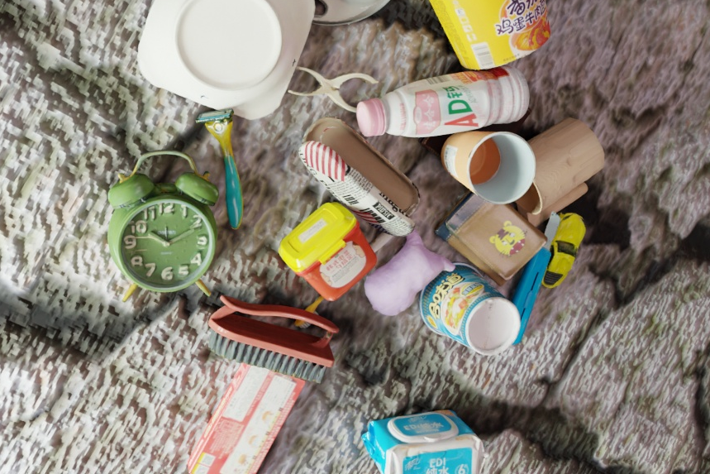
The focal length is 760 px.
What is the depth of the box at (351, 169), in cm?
85.8
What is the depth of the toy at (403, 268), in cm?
92.0
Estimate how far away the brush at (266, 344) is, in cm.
86.1
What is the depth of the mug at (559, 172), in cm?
95.1
